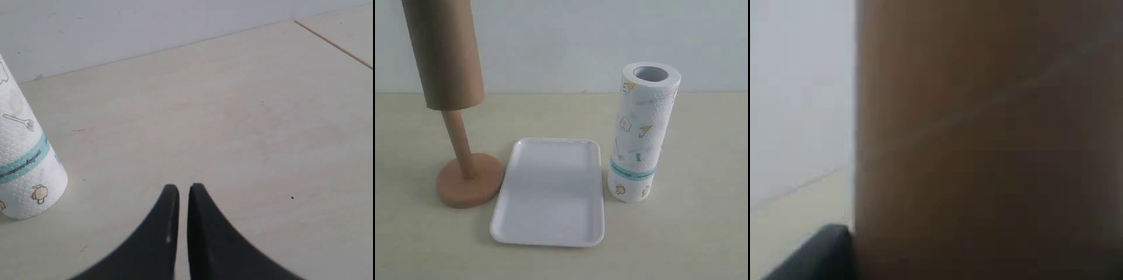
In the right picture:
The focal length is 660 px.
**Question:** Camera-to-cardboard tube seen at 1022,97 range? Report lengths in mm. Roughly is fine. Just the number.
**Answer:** 89

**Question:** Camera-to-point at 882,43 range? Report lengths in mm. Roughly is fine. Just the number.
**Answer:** 94

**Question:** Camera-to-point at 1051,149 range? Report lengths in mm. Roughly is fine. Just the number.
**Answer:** 92

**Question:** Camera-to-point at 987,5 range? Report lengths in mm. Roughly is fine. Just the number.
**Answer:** 86

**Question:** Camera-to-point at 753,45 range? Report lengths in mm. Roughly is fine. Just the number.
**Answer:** 688

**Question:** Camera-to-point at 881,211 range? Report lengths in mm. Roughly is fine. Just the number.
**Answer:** 103

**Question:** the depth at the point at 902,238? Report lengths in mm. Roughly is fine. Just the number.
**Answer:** 101

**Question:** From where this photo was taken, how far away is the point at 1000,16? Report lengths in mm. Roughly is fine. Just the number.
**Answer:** 86

